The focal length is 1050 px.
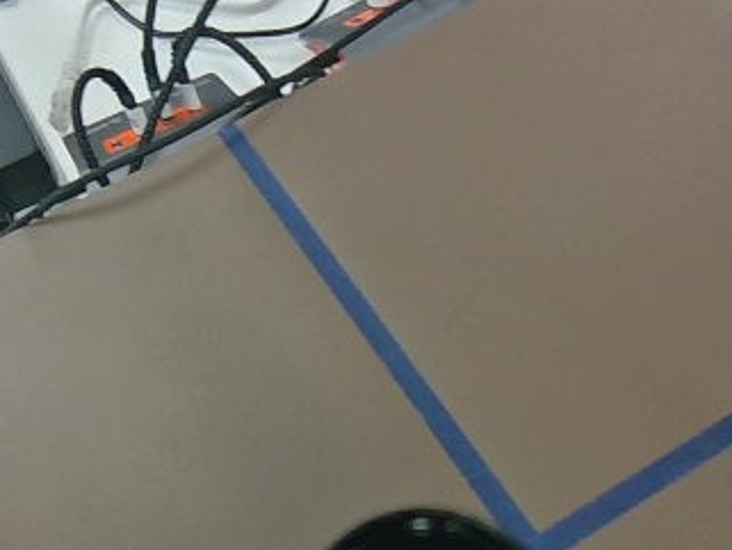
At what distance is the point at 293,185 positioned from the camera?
467mm

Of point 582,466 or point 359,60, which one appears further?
point 359,60

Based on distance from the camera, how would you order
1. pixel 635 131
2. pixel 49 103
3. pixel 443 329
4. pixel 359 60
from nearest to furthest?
pixel 443 329
pixel 635 131
pixel 359 60
pixel 49 103

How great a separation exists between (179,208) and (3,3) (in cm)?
27.8

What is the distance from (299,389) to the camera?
0.41 meters

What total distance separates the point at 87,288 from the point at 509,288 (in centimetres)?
17.7

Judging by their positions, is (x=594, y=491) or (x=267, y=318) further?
(x=267, y=318)

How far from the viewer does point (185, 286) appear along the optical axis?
44.1cm

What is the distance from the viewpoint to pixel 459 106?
0.49 metres

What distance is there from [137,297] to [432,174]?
0.14 meters

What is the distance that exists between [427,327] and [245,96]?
151 mm

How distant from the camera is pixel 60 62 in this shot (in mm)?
622

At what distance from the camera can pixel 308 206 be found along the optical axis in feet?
1.51

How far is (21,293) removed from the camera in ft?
1.46

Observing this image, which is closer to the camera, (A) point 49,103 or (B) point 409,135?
(B) point 409,135

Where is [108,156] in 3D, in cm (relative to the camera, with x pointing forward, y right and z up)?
(54.0, -13.3, 6.1)

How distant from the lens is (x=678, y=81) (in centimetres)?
48.4

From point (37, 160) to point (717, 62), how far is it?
13.33 inches

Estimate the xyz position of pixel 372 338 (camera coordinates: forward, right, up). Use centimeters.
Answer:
(42.1, 0.3, -2.6)

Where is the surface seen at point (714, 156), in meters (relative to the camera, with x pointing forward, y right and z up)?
(0.459, 0.149, 0.051)

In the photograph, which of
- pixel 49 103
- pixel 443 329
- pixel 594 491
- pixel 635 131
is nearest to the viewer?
pixel 594 491

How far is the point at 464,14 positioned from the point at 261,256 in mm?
166

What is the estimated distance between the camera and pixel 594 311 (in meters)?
0.42
